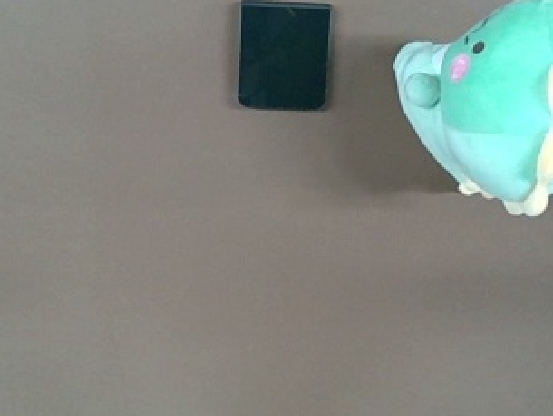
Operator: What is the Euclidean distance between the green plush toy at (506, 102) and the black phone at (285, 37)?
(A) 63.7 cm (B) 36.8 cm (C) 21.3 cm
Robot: C
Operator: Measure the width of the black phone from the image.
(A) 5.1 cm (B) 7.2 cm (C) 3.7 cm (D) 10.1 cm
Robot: B
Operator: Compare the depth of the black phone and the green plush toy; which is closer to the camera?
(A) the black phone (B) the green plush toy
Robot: B
